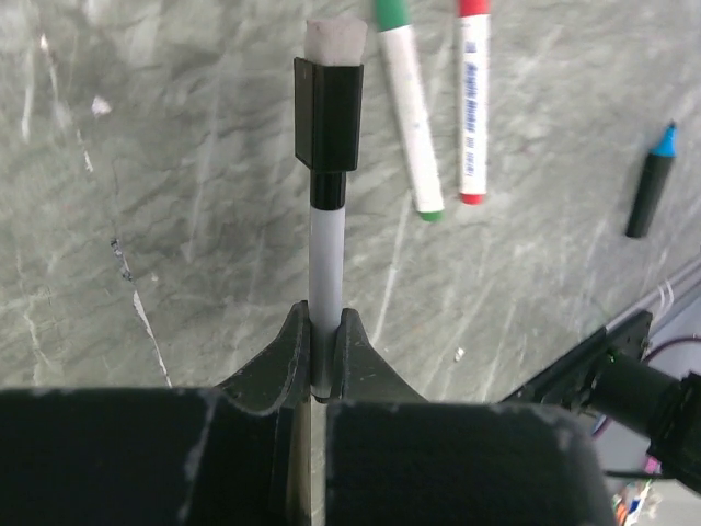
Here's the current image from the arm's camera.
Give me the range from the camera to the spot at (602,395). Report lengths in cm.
39.6 centimetres
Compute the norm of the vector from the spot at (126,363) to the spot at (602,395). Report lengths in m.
0.406 metres
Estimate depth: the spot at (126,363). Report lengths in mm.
164 millimetres
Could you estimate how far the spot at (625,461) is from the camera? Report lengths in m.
0.611 metres
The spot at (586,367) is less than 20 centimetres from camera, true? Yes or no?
no
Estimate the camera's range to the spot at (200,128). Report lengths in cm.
15.3 centimetres
